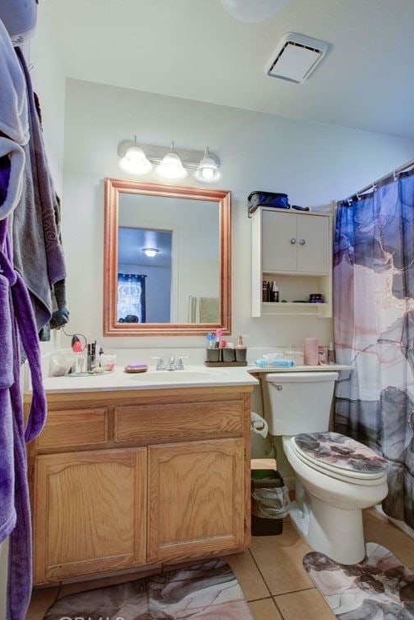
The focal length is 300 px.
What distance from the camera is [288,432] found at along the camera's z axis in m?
1.70

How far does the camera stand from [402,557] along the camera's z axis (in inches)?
56.0

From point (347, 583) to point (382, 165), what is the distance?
250 cm

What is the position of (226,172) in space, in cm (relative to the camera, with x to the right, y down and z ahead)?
(12, -89, 192)

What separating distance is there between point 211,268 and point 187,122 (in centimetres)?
93

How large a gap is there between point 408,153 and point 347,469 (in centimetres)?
229

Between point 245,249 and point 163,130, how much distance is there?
883mm

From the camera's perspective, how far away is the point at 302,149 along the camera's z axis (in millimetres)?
2038

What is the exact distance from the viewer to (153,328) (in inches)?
70.0

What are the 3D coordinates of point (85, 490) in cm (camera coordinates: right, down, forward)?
(-48, 71, 121)

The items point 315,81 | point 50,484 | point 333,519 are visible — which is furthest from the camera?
point 315,81

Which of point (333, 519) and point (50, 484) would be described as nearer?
point (50, 484)

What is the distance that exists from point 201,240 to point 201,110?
0.83 m

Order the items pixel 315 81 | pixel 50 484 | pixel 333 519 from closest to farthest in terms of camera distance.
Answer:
1. pixel 50 484
2. pixel 333 519
3. pixel 315 81

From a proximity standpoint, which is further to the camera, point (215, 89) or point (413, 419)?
point (215, 89)

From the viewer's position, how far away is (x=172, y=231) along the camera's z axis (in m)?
1.82

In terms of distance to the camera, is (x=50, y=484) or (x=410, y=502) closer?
(x=50, y=484)

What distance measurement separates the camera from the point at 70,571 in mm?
1199

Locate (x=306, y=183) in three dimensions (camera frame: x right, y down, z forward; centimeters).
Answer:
(68, -87, 204)

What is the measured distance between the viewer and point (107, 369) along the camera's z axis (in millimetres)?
1618

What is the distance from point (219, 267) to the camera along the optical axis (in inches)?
74.1

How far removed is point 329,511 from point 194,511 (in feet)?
2.13

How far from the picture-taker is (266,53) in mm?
1523
